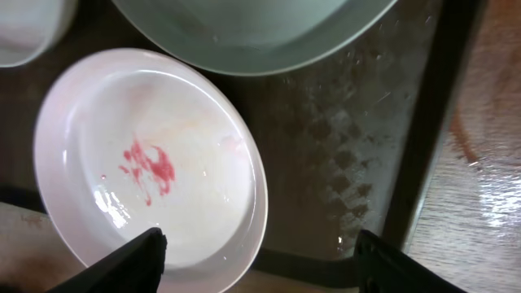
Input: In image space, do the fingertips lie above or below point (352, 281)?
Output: Above.
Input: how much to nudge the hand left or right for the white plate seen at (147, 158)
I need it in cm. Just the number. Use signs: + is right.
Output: -8.5
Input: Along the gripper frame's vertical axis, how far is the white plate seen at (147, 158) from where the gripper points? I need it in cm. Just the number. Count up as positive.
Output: -2.2
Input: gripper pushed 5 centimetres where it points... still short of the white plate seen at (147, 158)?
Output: Yes.
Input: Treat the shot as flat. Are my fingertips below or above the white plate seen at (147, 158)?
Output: Below.
